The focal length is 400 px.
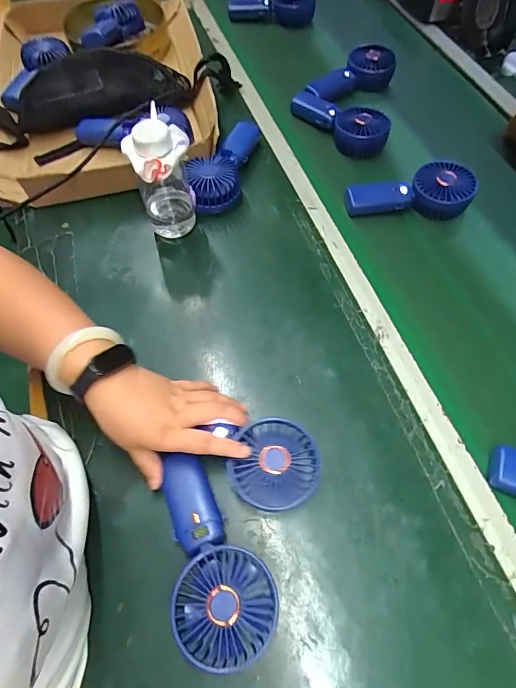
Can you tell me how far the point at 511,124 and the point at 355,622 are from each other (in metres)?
0.76

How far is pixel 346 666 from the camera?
0.35 meters

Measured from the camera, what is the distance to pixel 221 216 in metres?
0.58

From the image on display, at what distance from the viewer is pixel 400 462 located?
1.393 ft

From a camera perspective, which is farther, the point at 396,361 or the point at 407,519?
the point at 396,361

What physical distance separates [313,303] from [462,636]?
36.5 centimetres

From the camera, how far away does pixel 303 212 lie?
57.9 centimetres

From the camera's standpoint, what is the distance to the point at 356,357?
482 mm

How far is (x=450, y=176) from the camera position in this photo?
57.7 cm

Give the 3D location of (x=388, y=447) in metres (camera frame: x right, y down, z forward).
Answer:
(0.139, 0.110, 0.431)

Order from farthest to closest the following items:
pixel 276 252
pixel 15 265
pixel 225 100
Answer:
pixel 225 100 → pixel 276 252 → pixel 15 265

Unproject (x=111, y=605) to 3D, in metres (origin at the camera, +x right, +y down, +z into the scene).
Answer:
(-0.134, 0.238, 0.368)

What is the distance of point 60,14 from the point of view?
705mm

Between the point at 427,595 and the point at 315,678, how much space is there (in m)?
0.12

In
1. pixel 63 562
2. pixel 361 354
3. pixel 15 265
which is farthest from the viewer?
pixel 361 354

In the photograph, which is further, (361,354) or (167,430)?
(361,354)

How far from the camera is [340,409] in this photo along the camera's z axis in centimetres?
45.3

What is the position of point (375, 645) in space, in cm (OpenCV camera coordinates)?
(10.3, 26.4, 35.3)

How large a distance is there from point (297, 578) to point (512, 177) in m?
0.65

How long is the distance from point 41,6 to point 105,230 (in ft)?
1.65

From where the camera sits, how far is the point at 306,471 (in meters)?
0.39

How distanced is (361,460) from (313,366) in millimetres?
118

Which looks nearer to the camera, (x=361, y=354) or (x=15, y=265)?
(x=15, y=265)
